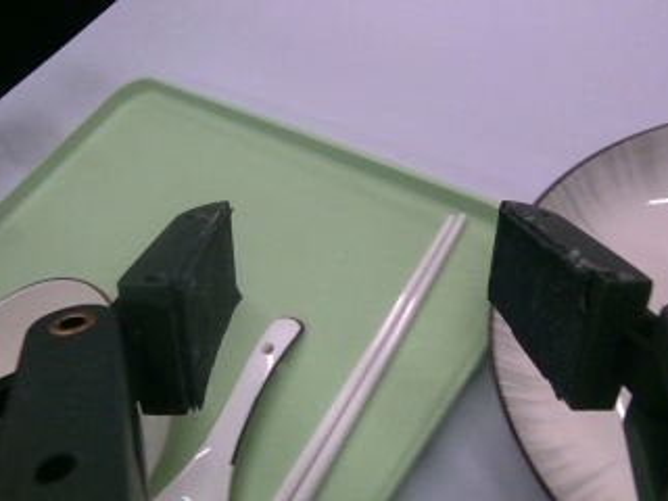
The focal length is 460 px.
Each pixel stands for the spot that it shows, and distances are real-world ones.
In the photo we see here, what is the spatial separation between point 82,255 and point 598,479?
31.5 cm

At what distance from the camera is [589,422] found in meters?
0.15

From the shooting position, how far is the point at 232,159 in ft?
1.00

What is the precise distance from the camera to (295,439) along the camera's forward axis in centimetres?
19.1

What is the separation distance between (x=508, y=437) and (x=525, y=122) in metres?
0.16

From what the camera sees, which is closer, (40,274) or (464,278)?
(464,278)

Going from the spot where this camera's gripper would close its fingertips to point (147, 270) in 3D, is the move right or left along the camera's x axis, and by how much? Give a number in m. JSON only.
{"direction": "left", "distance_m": 0.041}

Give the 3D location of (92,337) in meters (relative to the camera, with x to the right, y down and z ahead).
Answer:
(-0.035, 0.013, 0.066)

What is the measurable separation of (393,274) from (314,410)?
71mm

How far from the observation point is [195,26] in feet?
1.45

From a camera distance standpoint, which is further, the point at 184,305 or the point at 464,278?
the point at 464,278

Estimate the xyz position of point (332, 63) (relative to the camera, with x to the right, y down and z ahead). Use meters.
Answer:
(-0.001, -0.135, 0.327)

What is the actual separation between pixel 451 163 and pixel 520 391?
0.426 feet

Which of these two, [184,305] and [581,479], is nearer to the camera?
[184,305]

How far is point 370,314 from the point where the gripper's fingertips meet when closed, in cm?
10.0

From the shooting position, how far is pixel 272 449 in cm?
19.2

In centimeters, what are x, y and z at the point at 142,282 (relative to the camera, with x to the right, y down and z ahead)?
(-3.0, 0.5, 7.2)

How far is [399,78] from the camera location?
0.962 ft

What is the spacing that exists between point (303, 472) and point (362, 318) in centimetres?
6.9

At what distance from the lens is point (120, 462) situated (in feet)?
0.16

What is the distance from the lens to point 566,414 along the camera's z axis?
0.16 metres

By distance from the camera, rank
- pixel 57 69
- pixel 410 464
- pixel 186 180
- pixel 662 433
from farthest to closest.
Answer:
pixel 57 69
pixel 186 180
pixel 410 464
pixel 662 433

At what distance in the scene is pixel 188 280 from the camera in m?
0.07

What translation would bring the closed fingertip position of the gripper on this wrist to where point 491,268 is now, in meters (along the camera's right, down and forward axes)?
(0.029, -0.002, 0.001)

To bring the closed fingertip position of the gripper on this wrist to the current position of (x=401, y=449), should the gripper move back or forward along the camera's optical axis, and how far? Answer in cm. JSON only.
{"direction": "forward", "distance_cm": 6.1}

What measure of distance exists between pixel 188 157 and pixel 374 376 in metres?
0.22

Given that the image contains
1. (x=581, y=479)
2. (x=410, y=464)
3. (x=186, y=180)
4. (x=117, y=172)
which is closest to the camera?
(x=581, y=479)
